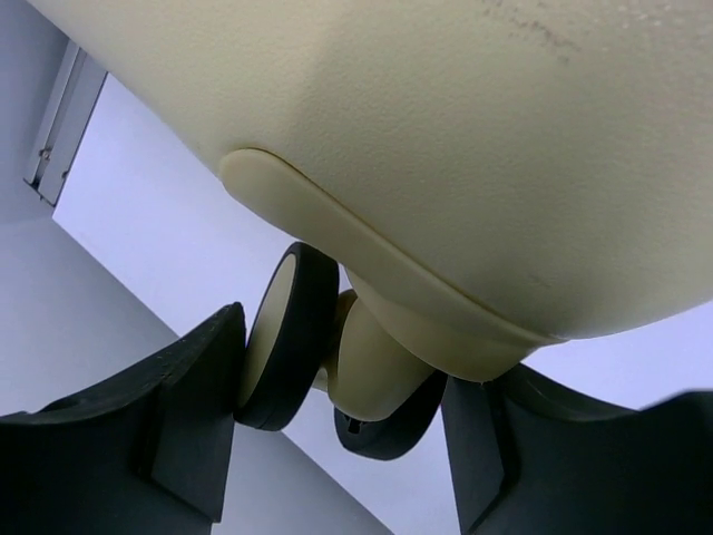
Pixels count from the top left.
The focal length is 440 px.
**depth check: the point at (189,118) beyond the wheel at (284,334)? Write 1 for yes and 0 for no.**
0

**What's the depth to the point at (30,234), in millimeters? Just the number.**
371

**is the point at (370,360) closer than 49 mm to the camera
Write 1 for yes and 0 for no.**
0

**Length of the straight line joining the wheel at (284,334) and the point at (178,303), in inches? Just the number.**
10.6

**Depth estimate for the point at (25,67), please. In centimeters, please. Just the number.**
32.0

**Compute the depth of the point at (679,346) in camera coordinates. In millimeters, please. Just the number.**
239

